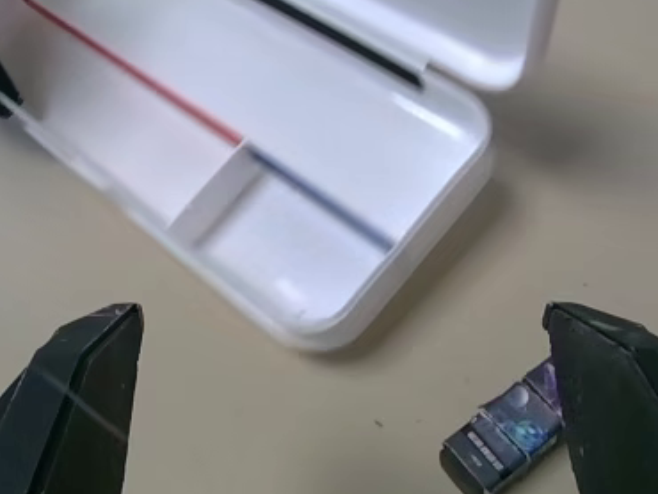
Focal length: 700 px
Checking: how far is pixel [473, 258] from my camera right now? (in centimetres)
Estimated at 21.7 centimetres.
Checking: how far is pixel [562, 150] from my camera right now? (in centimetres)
Estimated at 23.3 centimetres.
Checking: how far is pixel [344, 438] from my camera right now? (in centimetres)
Estimated at 19.2 centimetres.
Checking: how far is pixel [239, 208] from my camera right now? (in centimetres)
Estimated at 23.5 centimetres.
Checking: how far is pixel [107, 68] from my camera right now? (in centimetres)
Estimated at 28.5 centimetres.
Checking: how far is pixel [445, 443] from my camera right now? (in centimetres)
Estimated at 18.0 centimetres.
